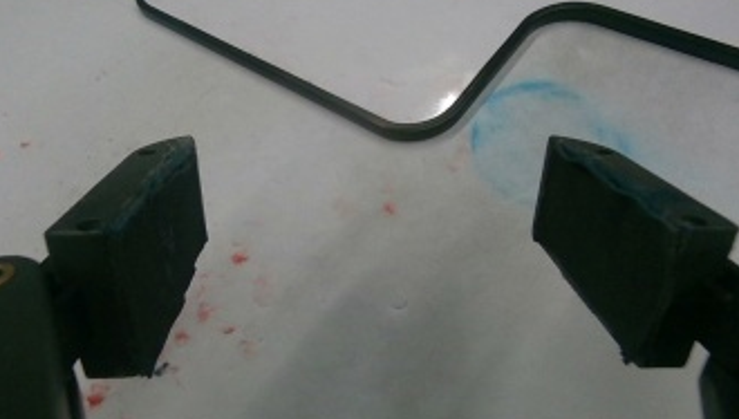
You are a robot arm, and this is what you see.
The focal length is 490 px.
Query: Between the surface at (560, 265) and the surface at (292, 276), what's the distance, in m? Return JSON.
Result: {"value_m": 0.070}
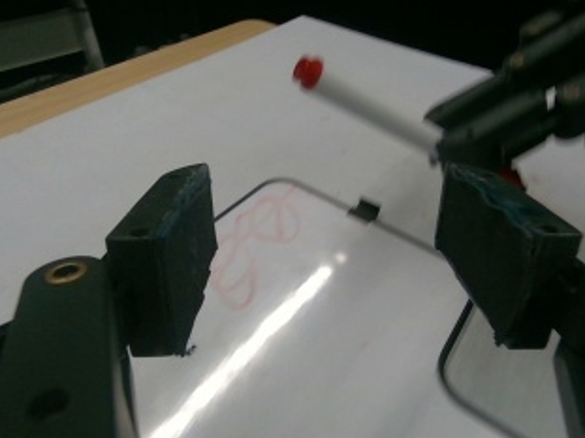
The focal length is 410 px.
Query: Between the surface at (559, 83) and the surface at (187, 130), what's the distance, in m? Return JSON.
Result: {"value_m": 0.276}
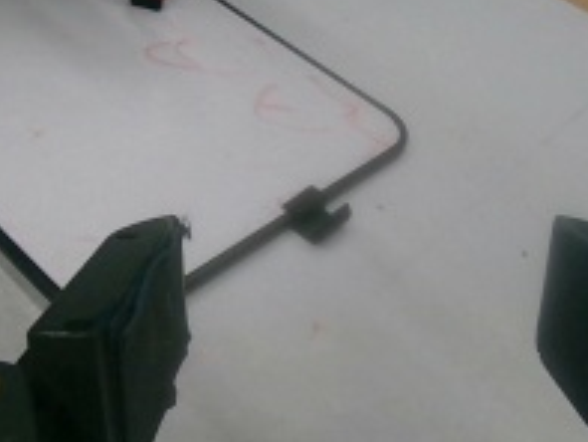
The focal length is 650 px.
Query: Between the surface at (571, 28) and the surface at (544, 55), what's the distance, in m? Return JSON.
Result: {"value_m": 0.047}
